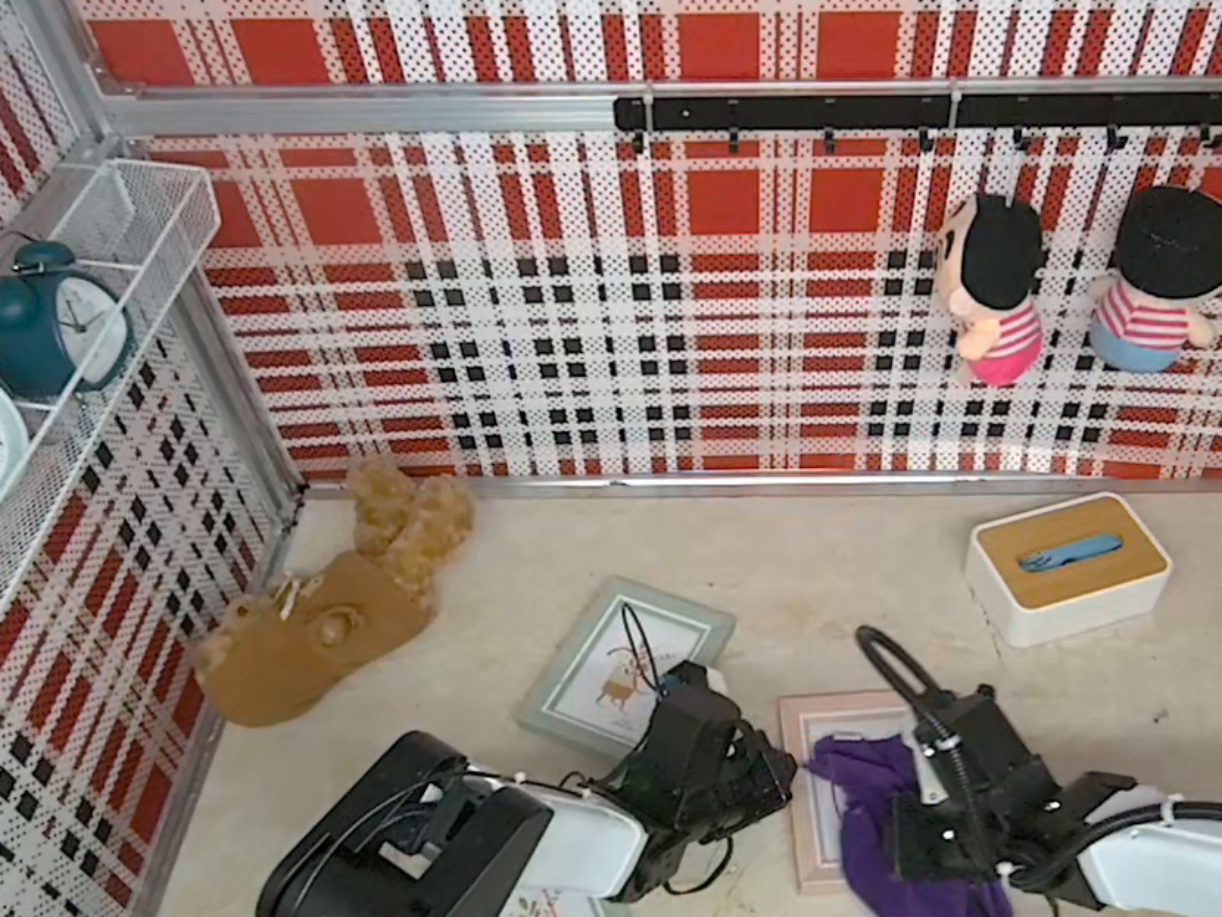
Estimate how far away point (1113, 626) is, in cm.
110.1
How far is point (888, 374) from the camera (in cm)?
119.9
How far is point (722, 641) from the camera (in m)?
1.08
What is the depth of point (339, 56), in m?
0.90
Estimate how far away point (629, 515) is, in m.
1.23
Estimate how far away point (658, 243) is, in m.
1.05
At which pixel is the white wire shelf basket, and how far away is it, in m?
(143, 228), 0.921 m
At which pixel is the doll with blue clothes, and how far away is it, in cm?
(1180, 248), 94.0 cm
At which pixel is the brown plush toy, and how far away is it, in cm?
(281, 649), 98.1 cm
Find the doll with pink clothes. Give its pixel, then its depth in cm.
(991, 253), 94.9 cm
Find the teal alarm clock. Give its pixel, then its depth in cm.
(55, 328), 72.1 cm
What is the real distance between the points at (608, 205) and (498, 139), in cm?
11.3
